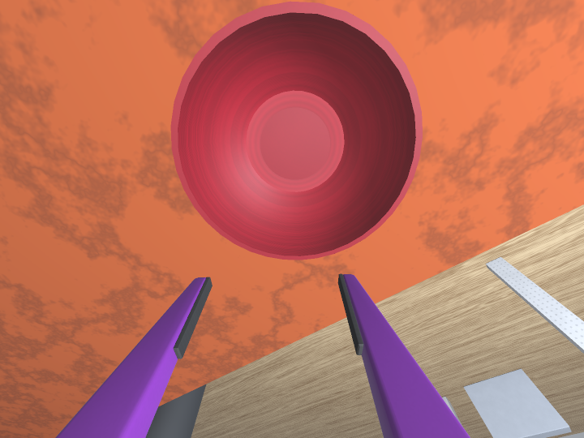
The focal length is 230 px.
forward reach from fingertips to the bowl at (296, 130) (meters)	0.062
the bowl offset left or right of the jaws (meters; use signs: + is right)	0.012
range to pixel (410, 35) from gripper tips (meters)	0.149
pixel (135, 265) L/R of the jaws	left
TCP correction for pixel (324, 143) (meters; positive means right and up)	[0.030, 0.058]
pixel (135, 265) ahead of fingertips along the gripper's axis (meters)	0.068
pixel (324, 143) distance from viewpoint (meters)	0.145
